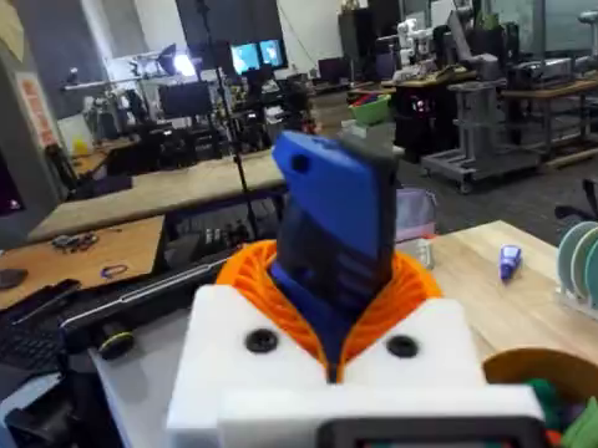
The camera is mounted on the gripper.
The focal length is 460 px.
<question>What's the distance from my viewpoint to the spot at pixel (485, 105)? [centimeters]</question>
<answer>Looks like 371.1 centimeters.</answer>
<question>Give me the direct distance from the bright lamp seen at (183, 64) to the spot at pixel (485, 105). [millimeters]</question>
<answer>My estimate is 3691 millimeters.</answer>
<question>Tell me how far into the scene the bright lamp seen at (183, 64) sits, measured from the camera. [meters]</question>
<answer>5.672 meters, roughly.</answer>
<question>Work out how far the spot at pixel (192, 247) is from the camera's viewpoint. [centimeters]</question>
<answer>The spot at pixel (192, 247) sits about 244.1 centimeters away.</answer>
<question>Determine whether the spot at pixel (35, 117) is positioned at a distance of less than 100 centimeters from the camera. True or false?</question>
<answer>False</answer>
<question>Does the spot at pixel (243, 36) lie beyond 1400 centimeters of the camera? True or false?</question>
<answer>False</answer>
